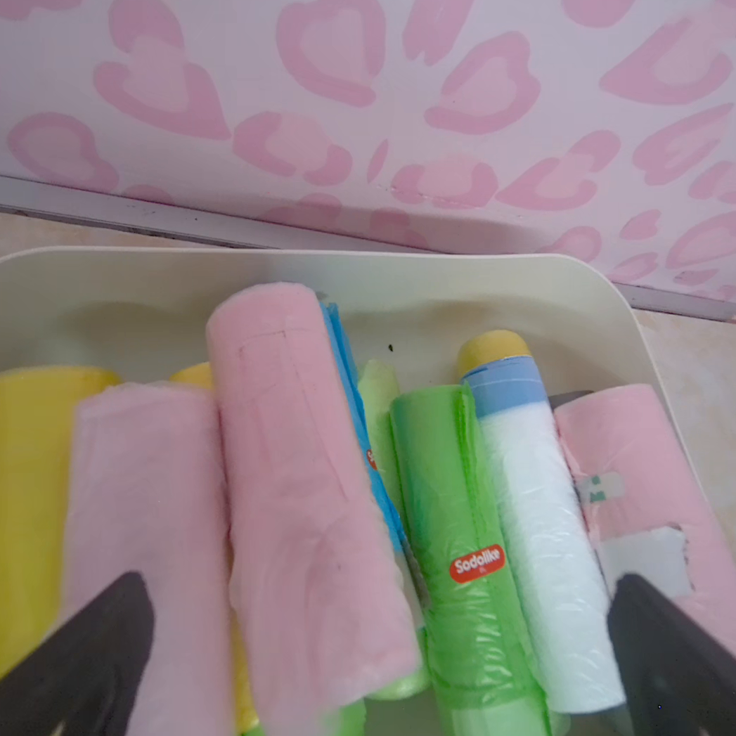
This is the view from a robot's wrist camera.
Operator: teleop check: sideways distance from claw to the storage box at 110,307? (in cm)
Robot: left 13.4
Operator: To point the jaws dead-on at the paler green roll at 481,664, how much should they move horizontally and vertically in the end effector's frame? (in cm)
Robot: right 4.0; down 10.4
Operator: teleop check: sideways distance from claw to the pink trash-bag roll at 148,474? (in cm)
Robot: left 6.8
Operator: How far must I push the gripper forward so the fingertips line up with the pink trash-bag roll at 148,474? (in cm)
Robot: 4.4
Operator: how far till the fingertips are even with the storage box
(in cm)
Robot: 15.4
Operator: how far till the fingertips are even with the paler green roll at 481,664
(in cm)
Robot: 4.7
